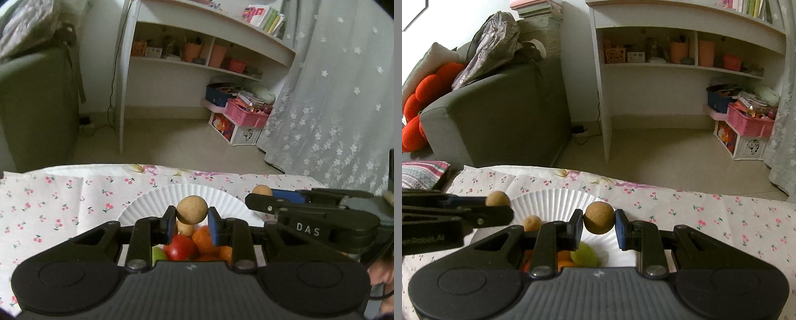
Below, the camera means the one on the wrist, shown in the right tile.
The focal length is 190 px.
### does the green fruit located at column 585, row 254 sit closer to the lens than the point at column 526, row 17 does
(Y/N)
Y

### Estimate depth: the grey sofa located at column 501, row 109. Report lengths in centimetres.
51.1 cm

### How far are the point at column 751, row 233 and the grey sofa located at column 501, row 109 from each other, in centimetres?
65.1 cm

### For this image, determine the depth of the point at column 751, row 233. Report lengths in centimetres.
20.5 cm

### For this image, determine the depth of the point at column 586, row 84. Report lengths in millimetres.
1086 mm

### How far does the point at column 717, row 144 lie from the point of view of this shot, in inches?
40.1 in

